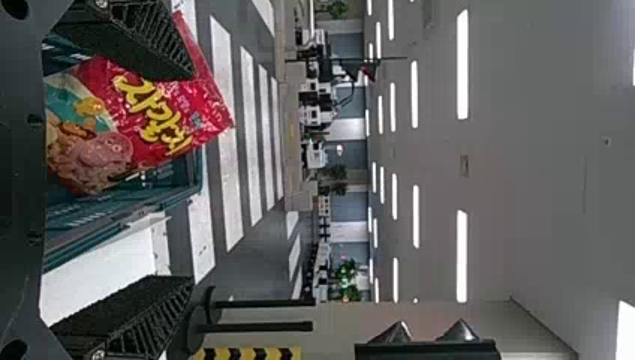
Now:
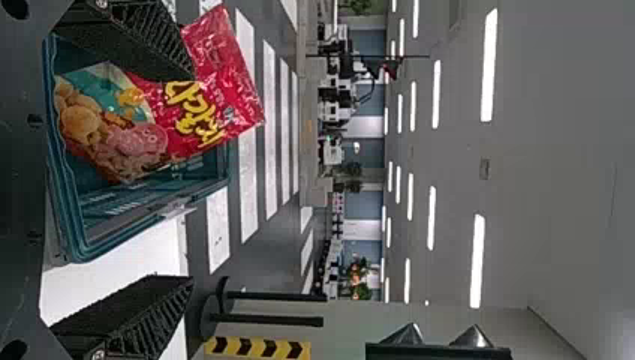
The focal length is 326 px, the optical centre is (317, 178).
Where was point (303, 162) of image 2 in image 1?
[286, 167]
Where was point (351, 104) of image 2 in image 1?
[332, 107]
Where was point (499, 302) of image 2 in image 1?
[484, 295]
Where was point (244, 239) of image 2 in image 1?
[230, 247]
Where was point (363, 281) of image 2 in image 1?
[352, 283]
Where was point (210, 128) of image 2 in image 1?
[177, 135]
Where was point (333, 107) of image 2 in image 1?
[314, 111]
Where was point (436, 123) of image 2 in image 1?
[416, 123]
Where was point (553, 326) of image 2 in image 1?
[536, 315]
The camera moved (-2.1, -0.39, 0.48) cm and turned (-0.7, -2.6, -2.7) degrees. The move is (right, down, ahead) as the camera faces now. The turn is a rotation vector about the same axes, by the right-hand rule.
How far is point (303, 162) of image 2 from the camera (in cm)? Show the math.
Same point in image 1: (286, 167)
Lens distortion: small
With the camera's turn undone = (286, 167) rotated by (0.7, 2.6, 2.7) degrees = (301, 162)
Parallax in x = 301 - 303 = -2 px, too small to triangulate
Depth ≈ 690.8 cm
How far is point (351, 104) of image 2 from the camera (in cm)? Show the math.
Same point in image 1: (332, 107)
Lens distortion: small
With the camera's turn undone = (332, 107) rotated by (0.7, 2.6, 2.7) degrees = (350, 104)
Parallax in x = 350 - 351 = -1 px, too small to triangulate
Depth ≈ 1009.7 cm
